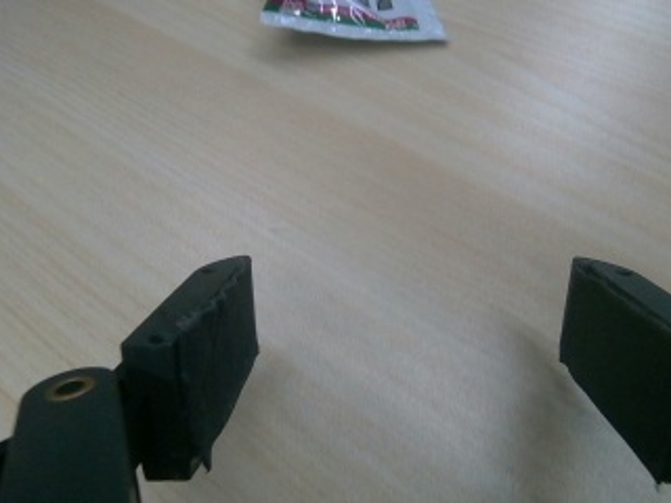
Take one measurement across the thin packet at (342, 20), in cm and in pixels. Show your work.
Real span ≈ 6.9 cm
Edges: (263, 20), (439, 20)
Span in the image = 439 - 263 = 176 px
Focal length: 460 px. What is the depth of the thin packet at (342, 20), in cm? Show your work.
Depth = focal length · real span / span in the image = 460 · 6.9 / 176 = 18.0 cm
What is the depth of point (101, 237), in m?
0.129
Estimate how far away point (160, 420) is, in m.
0.063
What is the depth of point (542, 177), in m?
0.140
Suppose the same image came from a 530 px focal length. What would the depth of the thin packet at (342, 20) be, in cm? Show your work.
Depth = focal length · real span / span in the image = 530 · 6.9 / 176 = 20.8 cm
